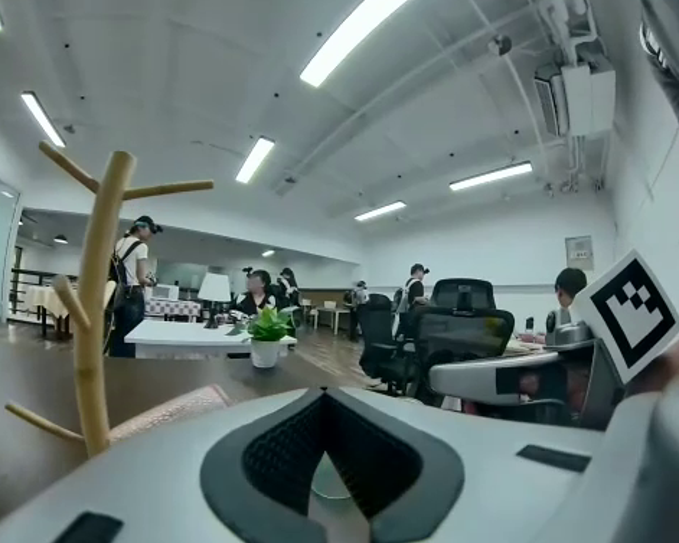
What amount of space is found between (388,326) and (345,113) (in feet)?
9.40

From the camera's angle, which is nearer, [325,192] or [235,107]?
[235,107]

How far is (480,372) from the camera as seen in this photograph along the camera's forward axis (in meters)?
0.13

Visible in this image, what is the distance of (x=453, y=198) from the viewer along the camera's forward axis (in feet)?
14.18

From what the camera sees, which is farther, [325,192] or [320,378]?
[325,192]

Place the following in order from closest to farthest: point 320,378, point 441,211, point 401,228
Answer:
point 320,378, point 441,211, point 401,228

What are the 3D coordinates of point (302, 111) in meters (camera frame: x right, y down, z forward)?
(-0.489, -2.300, 2.710)

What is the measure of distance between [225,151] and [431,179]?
3.85 m

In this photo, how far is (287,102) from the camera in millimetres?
2543

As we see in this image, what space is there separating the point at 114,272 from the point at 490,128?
182.99 inches

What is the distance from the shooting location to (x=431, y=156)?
333.0 cm

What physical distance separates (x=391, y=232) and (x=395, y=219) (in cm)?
37.9

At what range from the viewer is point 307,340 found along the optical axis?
15.340 feet

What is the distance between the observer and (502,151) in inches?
111.23

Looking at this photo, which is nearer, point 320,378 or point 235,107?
point 320,378

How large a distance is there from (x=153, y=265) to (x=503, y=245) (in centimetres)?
808.4

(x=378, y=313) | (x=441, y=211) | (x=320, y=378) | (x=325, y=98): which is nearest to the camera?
(x=320, y=378)

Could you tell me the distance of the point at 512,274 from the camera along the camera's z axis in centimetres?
372.9

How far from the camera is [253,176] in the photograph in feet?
13.79

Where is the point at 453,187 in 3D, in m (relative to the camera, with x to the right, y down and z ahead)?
(1.755, -1.286, 3.094)

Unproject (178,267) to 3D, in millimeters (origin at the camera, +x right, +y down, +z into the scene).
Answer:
(-4248, -159, 4867)

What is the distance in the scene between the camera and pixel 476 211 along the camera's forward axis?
14.327ft

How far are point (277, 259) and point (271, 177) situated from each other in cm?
253.8
